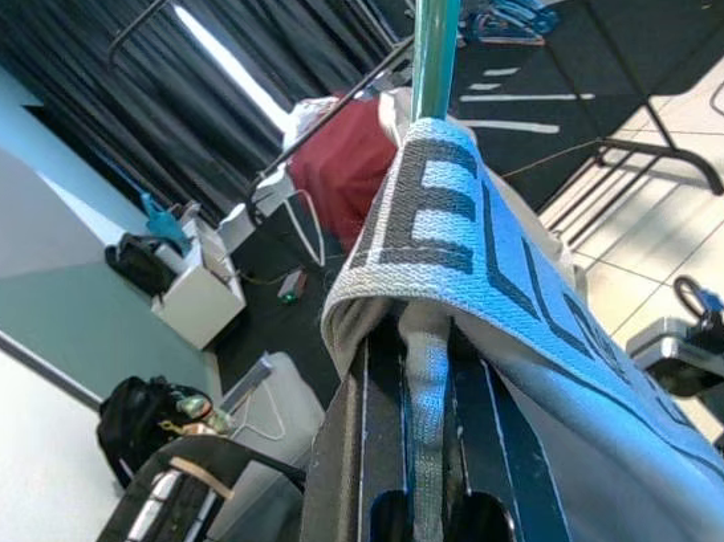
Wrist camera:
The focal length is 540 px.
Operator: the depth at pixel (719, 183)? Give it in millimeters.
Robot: 1571 mm.
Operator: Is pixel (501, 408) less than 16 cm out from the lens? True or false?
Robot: True.
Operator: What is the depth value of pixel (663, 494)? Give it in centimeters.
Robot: 9.4 cm.
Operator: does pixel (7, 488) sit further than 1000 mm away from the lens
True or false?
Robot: True.
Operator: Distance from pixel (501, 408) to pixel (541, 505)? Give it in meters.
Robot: 0.014 m.
